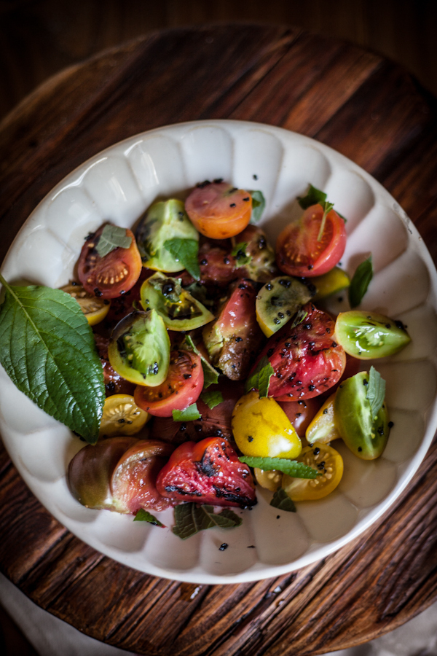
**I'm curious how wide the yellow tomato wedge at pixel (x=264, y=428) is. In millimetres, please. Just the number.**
30

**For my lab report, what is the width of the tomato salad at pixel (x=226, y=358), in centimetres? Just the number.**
18.5

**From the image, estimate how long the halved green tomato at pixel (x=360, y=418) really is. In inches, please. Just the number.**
1.7

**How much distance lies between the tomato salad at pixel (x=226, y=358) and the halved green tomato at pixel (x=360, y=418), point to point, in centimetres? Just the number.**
7.5

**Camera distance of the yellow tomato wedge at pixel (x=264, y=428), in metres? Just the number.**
0.305

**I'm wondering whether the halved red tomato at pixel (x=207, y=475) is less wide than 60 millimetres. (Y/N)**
Y

